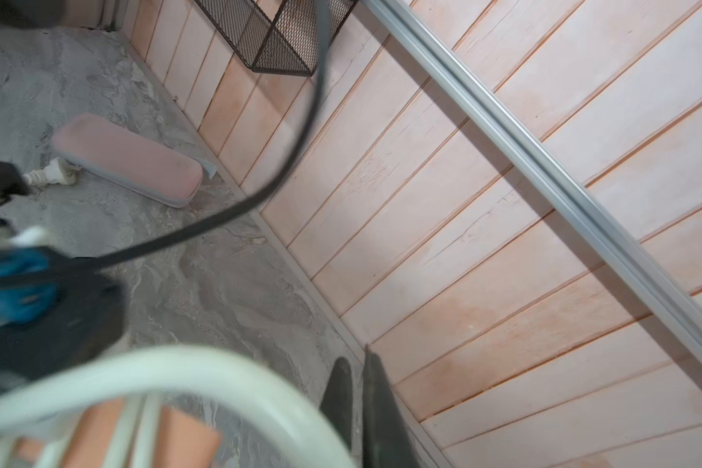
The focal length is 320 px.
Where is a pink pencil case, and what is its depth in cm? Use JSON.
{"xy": [94, 144], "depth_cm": 41.9}
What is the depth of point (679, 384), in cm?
35.4
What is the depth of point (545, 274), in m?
0.40
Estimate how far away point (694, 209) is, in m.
0.32
